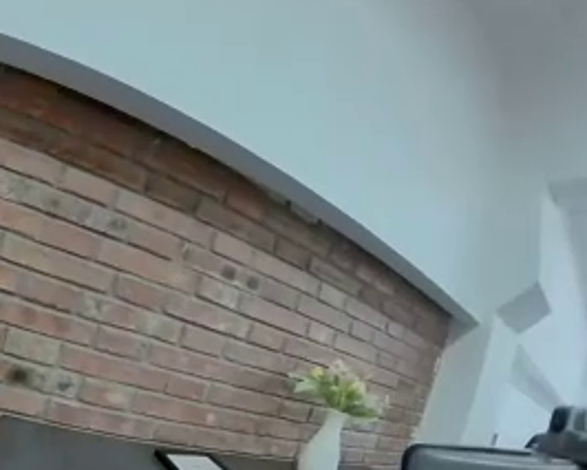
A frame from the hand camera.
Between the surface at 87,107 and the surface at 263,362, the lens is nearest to the surface at 87,107.
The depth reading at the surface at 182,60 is 62 cm.
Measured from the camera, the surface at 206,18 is 67 cm away.
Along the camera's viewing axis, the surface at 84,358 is 55 cm out.
